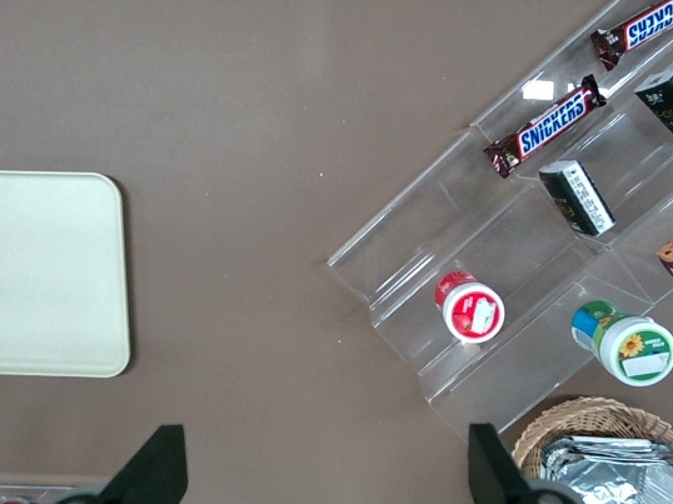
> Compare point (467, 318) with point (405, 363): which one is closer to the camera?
point (467, 318)
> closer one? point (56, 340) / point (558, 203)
point (558, 203)
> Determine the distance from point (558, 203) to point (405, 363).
roughly 0.275m
